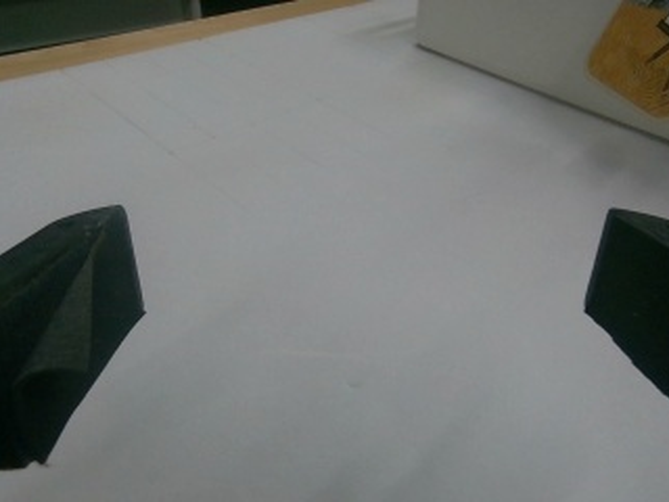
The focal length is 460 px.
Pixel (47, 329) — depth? Roughly 63 millimeters.
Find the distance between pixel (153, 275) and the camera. Pixel (153, 275) sits about 257 millimeters away.
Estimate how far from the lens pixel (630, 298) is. I'd estimate 81 millimeters.
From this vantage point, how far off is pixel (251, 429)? About 201 millimeters.
